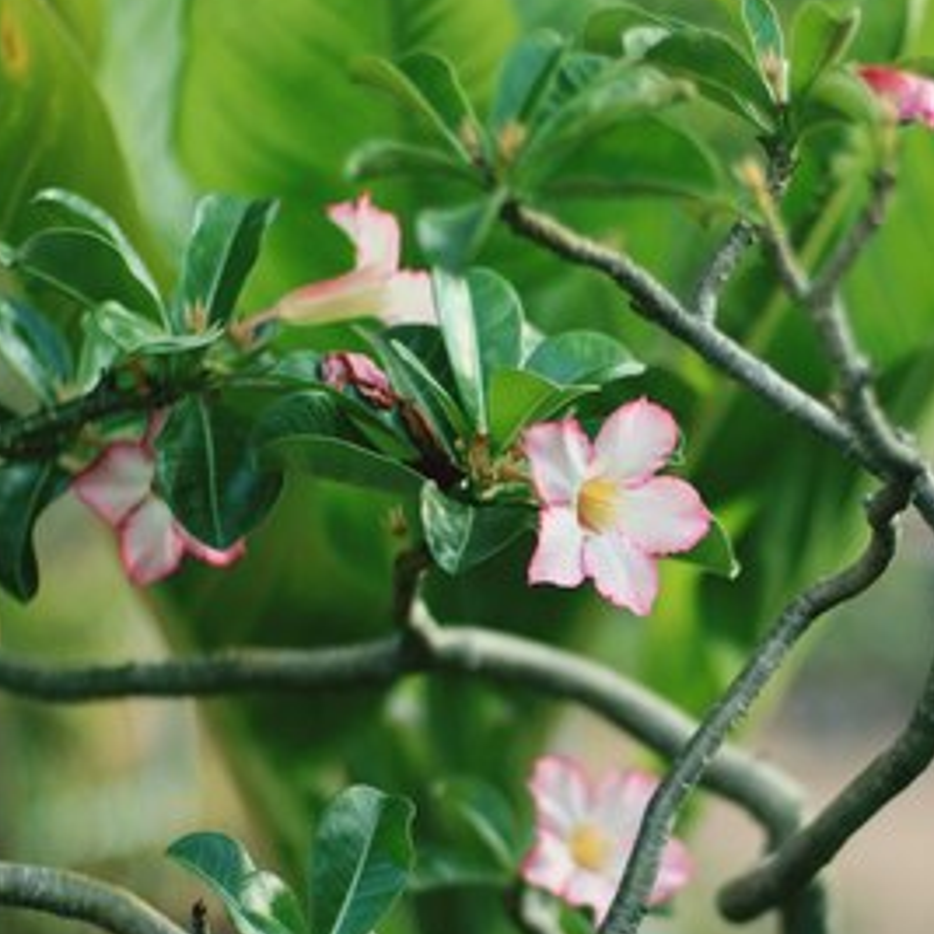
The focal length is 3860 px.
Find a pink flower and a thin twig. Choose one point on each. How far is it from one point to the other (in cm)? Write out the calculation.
Pink flower: pixel (610, 505), depth ~ 104.8 cm
Thin twig: pixel (876, 771), depth ~ 104.4 cm
Difference across the image ~ 10.2 cm
Depth difference = 104.8 - 104.4 = 0.4 cm
Straight-line distance = sqrt(difference across the image**2 + depth difference**2) = sqrt(10.2**2 + 0.4**2) = 10.2 cm
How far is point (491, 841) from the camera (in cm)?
125.5
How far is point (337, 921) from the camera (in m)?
1.03
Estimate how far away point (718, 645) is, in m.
1.51
